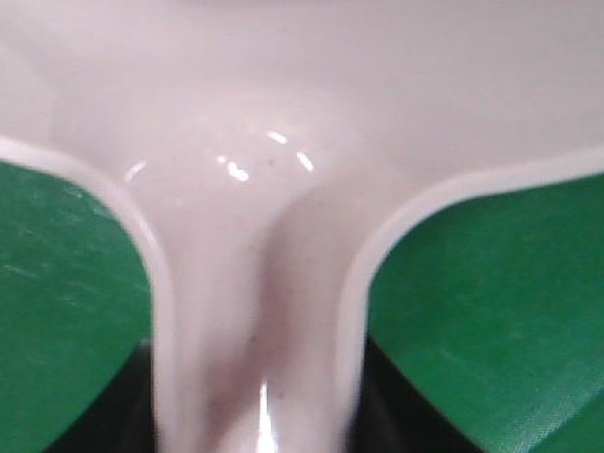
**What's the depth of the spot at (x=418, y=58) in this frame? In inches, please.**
Around 4.7 in.

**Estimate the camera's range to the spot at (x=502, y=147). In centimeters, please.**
Around 12.9 cm.

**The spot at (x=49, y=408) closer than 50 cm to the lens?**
Yes.

